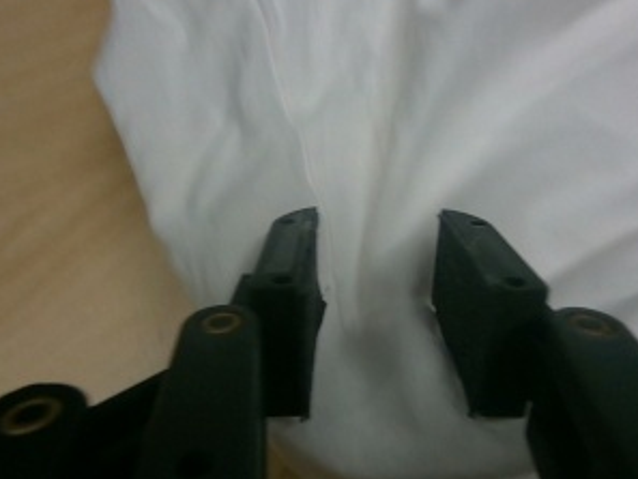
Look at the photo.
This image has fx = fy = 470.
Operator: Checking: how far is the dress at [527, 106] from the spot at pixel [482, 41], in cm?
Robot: 3.2 cm.
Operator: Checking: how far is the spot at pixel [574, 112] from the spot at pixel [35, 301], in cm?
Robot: 18.8 cm.
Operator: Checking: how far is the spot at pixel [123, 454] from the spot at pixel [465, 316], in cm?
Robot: 5.9 cm.
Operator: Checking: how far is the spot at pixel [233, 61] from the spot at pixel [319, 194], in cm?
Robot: 6.8 cm.
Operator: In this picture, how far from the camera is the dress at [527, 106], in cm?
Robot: 15.8 cm.
